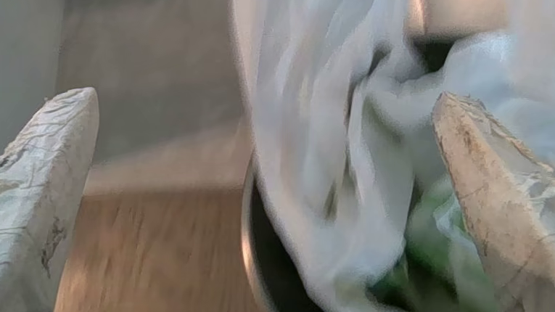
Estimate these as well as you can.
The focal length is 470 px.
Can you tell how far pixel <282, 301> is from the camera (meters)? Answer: 0.26 meters.
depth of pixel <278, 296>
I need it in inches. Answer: 10 inches.
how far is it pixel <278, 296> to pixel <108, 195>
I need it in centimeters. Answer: 42 centimeters.
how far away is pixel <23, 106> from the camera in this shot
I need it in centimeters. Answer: 59 centimeters.
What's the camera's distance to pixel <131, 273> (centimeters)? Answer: 58 centimeters.
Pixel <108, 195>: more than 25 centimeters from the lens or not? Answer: Yep.
